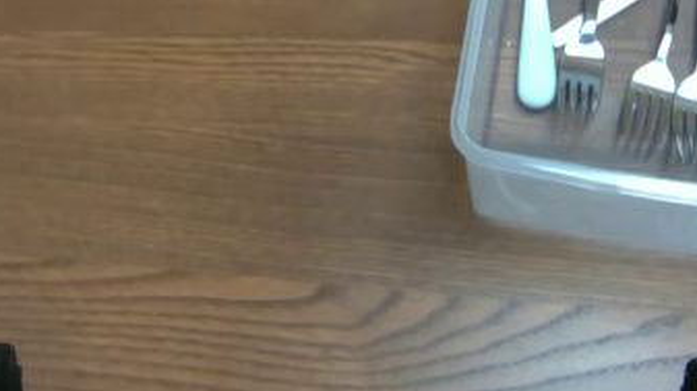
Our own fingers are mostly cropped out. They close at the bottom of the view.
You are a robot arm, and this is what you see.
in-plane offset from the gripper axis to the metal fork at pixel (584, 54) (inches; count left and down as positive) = [-5.5, 2.3]
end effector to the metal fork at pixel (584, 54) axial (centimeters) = 31.7
